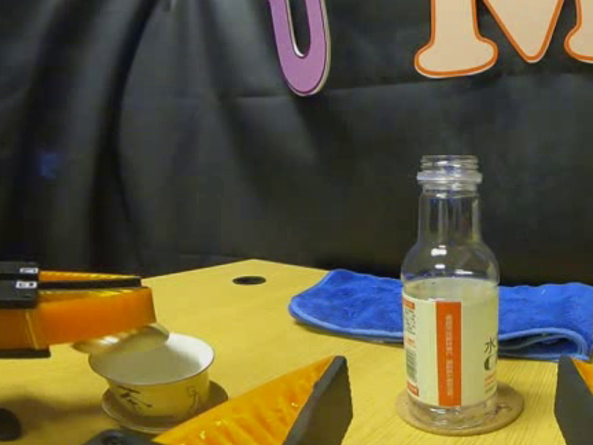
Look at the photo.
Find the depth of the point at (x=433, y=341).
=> 24.8 centimetres
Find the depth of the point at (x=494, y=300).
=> 24.4 centimetres
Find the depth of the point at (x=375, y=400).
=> 32.0 centimetres
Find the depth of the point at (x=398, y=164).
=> 64.9 centimetres
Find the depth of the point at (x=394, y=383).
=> 34.3 centimetres
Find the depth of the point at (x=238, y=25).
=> 86.2 centimetres
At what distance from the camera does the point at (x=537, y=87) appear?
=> 47.5 centimetres
